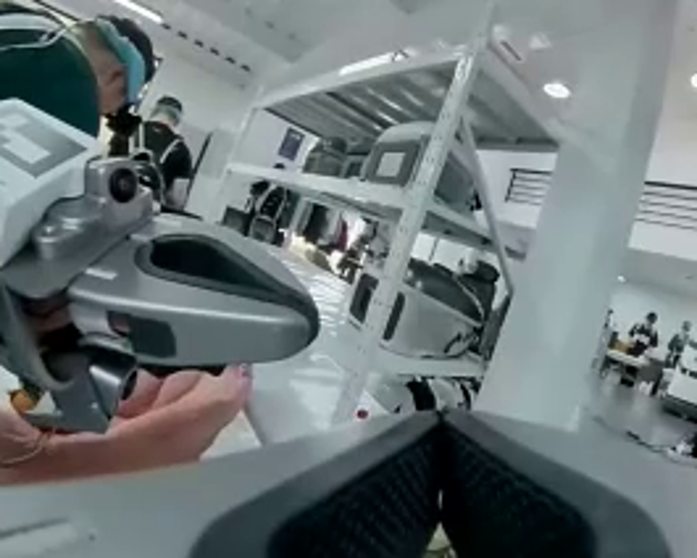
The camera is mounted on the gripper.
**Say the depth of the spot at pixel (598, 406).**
Around 3.845 meters.

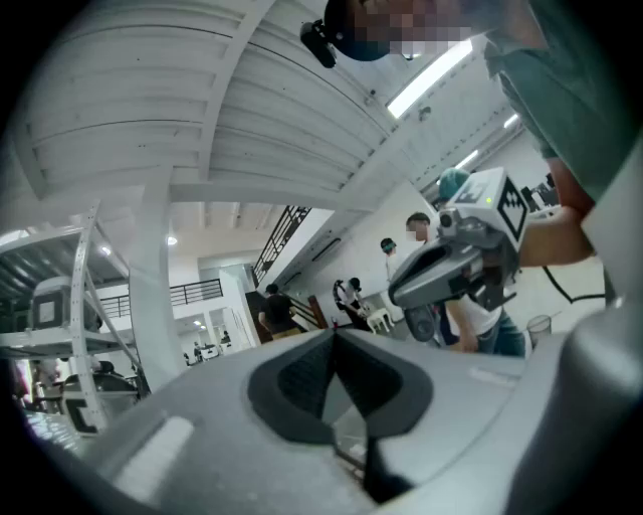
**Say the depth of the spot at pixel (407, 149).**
Around 2.212 meters.

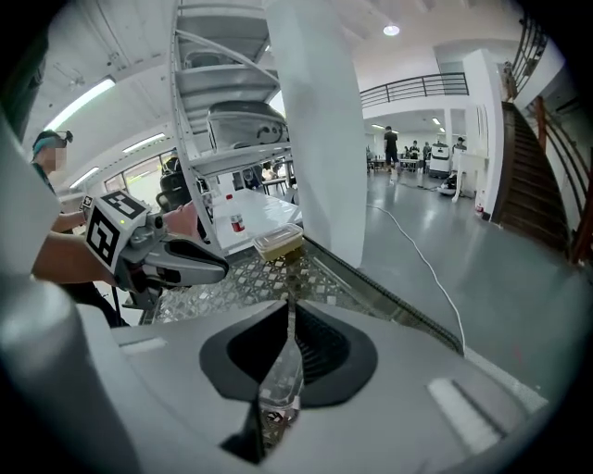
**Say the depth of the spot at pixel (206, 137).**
Around 1.218 meters.

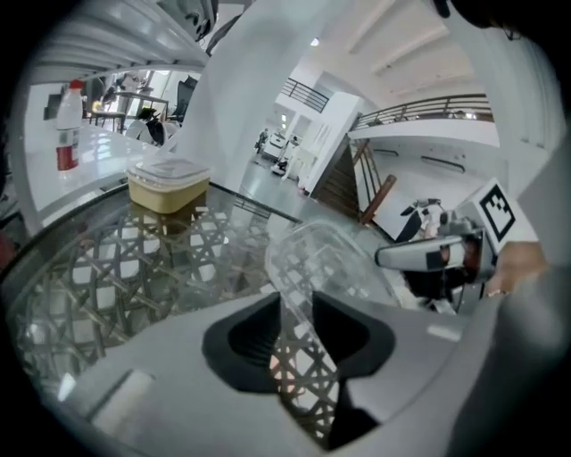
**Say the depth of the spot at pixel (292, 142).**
Around 4.735 meters.

